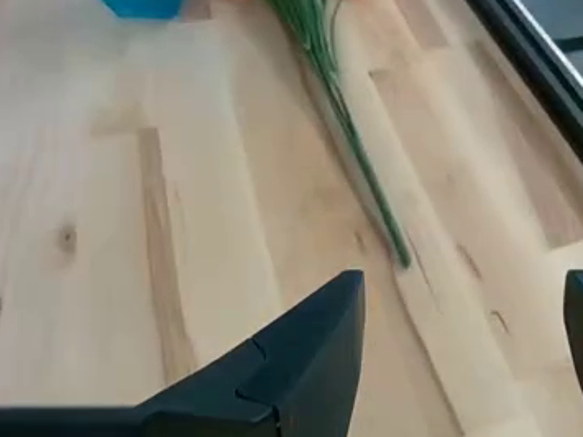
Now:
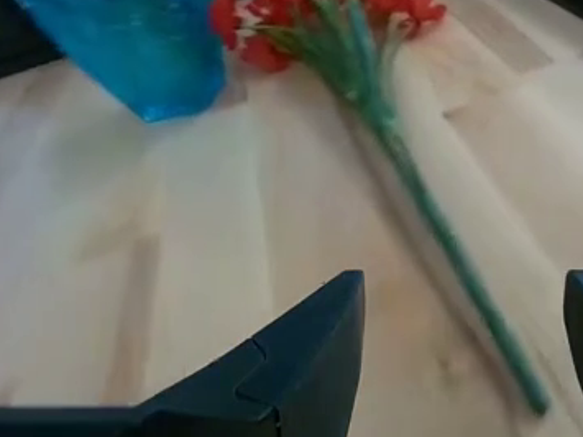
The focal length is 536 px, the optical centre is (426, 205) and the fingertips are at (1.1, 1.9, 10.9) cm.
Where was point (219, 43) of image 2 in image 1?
out of view
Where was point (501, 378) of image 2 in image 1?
[388, 246]
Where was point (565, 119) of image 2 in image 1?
[448, 96]
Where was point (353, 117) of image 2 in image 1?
[302, 57]
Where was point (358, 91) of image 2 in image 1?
[311, 42]
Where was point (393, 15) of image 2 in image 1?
out of view
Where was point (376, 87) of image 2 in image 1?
[324, 42]
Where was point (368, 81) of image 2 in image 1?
[319, 35]
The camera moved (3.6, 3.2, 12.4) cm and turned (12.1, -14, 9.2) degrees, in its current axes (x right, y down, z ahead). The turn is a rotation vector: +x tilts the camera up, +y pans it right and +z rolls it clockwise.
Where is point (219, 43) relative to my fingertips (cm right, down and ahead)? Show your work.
Match in image 1: out of view, so can't triangulate
Depth ≈ 31.2 cm
Right of the camera ≈ -12.2 cm
Down from the camera ≈ -9.5 cm
Offset = (right, down, depth) - fingertips = (-12.2, -9.5, 31.2) - (1.1, 1.9, 10.9) = (-13.3, -11.4, 20.3) cm
Would the fingertips close on that exact spot? no
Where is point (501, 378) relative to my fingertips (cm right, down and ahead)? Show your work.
Match in image 1: (388, 246)
Lens distortion: small
Without the rotation = (388, 246) rotated by (-12.1, 14, -9.2) degrees = (538, 360)
Disparity in x = 538 - 501 = 37 px
Pixels from centre = 538 - 426 = 112 px
Depth = (focal length · move right - pixels from centre · move ahead) / disparity = (536 · 3.6 - 112 · 12.4) / 37 = (1929.6 - 1388.8) / 37 = 540.8 / 37 = 14.6 cm
Right of the camera = (x - centre x) · depth / focal length = (501 - 426) · 14.6 / 536 = 2.0 cm
Down from the camera = (y - centre y) · depth / focal length = (378 - 205) · 14.6 / 536 = 4.7 cm
Offset = (right, down, depth) - fingertips = (2.0, 4.7, 14.6) - (1.1, 1.9, 10.9) = (0.9, 2.8, 3.7) cm
Would the fingertips close on that exact spot? no
